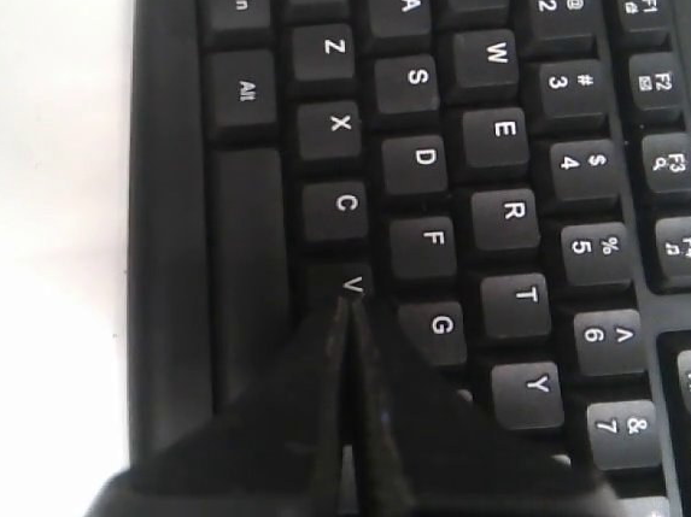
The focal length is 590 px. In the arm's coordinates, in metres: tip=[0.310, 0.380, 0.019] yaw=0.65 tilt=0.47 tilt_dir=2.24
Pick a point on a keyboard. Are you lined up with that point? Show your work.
Keyboard: at (467, 131)
Where the gripper would land: (348, 363)
Offset right in the image ~ 0.027 m
Offset up in the image ~ 0.054 m
Image right, in the arm's axes = (cos(yaw), sin(yaw)) = (cos(0.65), sin(0.65)) = (0.796, 0.605)
Image up, in the arm's axes = (-sin(yaw), cos(yaw)) = (-0.605, 0.796)
Move = offset right * image right + offset up * image up = 0.027 * (0.796, 0.605) + 0.054 * (-0.605, 0.796) = (-0.011, 0.059) m
Goal = tip + move = (0.310, 0.380) + (-0.011, 0.059) = (0.299, 0.439) m
Length of the move = sqrt((-0.011)**2 + 0.059**2) = 0.060 m
Lined up (within 0.02 m)? 0.060 >= 0.02, so no
